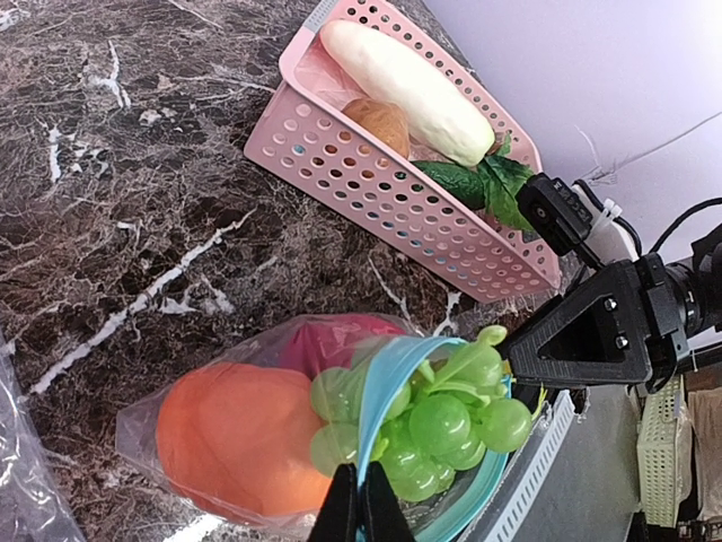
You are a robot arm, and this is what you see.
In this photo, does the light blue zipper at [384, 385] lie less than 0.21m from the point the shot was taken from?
Yes.
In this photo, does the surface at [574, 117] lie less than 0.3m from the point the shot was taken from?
No.
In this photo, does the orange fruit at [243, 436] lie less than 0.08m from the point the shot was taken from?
No.
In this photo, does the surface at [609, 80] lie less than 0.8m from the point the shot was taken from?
Yes.
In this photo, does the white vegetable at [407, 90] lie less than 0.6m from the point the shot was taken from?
Yes.
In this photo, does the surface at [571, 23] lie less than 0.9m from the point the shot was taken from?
Yes.
